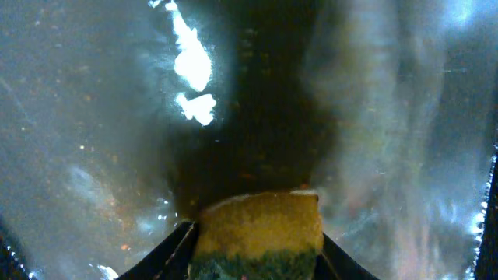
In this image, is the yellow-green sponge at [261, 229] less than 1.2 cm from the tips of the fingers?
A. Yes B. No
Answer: B.
